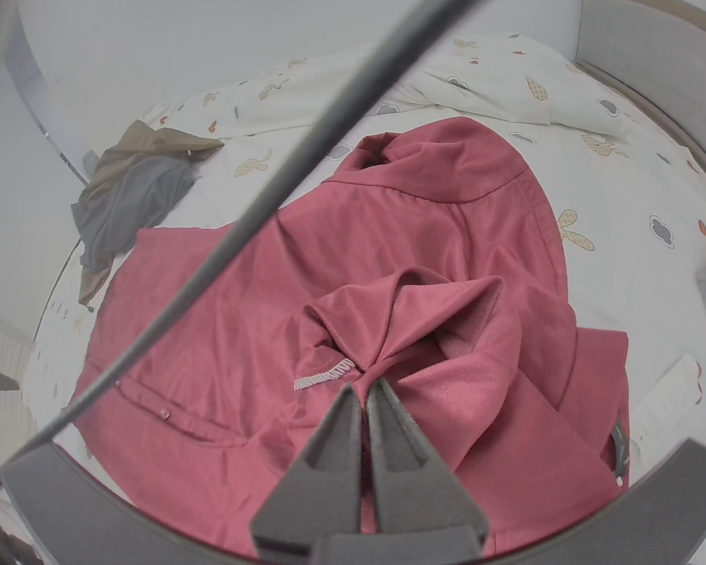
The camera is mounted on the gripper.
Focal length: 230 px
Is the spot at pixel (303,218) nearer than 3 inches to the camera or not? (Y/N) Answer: N
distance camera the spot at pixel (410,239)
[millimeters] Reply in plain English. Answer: The spot at pixel (410,239) is at a depth of 159 millimeters.
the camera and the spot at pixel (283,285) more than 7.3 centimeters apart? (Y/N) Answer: Y
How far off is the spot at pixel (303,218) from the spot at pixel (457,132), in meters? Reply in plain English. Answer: The segment joining the spot at pixel (457,132) and the spot at pixel (303,218) has a length of 0.152 meters.
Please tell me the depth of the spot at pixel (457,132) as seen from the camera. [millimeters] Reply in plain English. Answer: In camera coordinates, the spot at pixel (457,132) has a depth of 164 millimeters.
